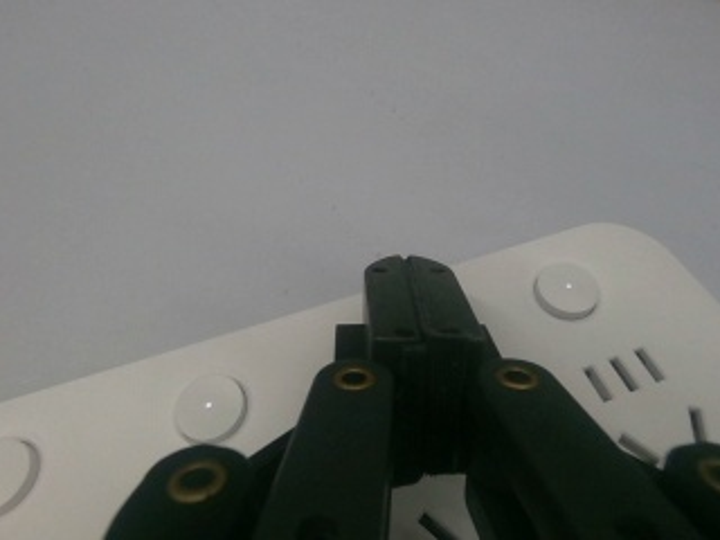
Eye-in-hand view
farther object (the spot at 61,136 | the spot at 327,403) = The spot at 61,136.
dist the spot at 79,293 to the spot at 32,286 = 0.7 inches.
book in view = NO.
